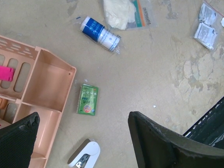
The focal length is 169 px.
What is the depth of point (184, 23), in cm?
41.7
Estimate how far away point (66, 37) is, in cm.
34.4
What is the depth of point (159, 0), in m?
0.405
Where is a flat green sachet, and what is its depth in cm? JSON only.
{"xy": [88, 99], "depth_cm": 32.5}
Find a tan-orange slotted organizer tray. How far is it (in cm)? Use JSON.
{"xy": [49, 74], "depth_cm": 32.7}
